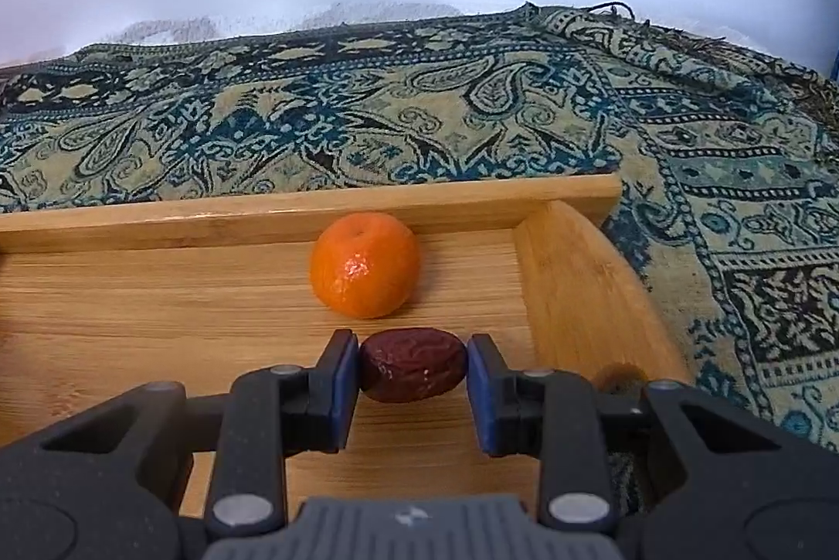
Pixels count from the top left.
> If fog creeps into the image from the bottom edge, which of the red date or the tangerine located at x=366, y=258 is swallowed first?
the red date
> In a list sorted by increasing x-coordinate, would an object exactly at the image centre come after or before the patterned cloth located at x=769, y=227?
before
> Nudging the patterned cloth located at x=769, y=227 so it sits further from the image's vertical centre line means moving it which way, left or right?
right
